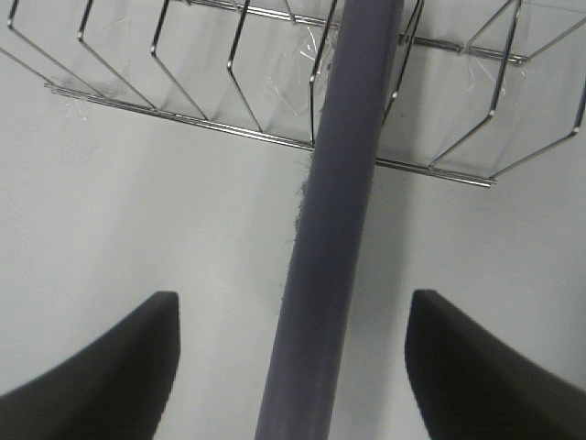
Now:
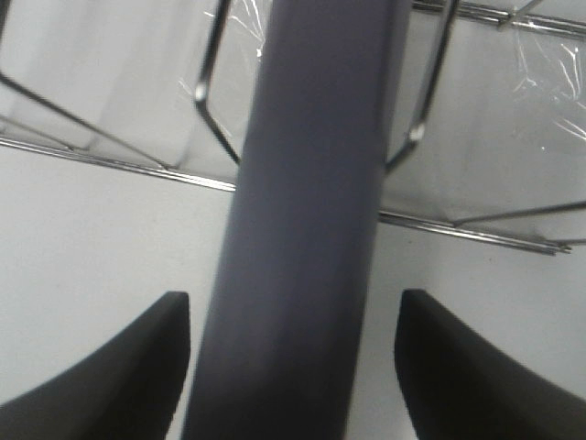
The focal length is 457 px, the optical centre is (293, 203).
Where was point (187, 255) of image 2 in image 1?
[268, 185]
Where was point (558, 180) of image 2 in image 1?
[491, 143]
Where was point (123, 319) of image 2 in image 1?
[229, 222]
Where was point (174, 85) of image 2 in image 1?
[264, 84]
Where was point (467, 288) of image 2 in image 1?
[436, 206]
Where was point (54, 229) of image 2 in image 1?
[189, 168]
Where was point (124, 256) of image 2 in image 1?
[231, 184]
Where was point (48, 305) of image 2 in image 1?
[185, 213]
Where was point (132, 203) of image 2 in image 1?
[236, 153]
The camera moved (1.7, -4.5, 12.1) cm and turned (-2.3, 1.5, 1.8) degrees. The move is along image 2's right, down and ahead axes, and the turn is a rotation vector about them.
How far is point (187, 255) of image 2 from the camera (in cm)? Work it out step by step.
Same point in image 1: (268, 185)
Lens distortion: small
Corrected for the turn = (268, 185) rotated by (2.3, -1.5, -1.8) degrees = (255, 168)
Parallax in y = 168 - 255 = -87 px
Pixels from centre = 168 - 203 = -35 px
Depth = (focal length * move down - pixels from centre * move ahead) / parallax = (457 * (-4.5) - (-35) * 12.1) / (-87) = (-2056.5 - (-423.5)) / (-87) = -1633 / (-87) = 18.8 cm
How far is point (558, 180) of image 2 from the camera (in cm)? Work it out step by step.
Same point in image 1: (491, 143)
Lens distortion: small
Corrected for the turn = (491, 143) rotated by (2.3, -1.5, -1.8) degrees = (476, 119)
Parallax in x = 476 - 558 = -82 px
Pixels from centre = 476 - 293 = 183 px
Depth = (focal length * move right - pixels from centre * move ahead) / parallax = (457 * 1.7 - 183 * 12.1) / (-82) = (776.9 - 2214.3) / (-82) = -1437.4 / (-82) = 17.5 cm
